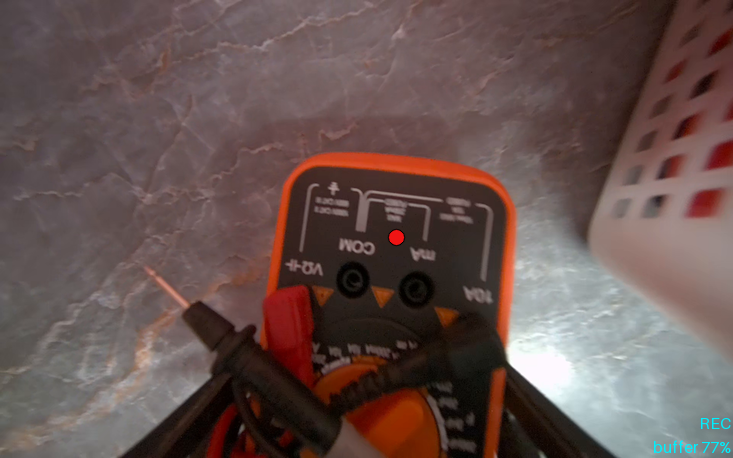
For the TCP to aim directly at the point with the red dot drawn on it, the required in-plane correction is nine millimetres right and fifty-two millimetres up.
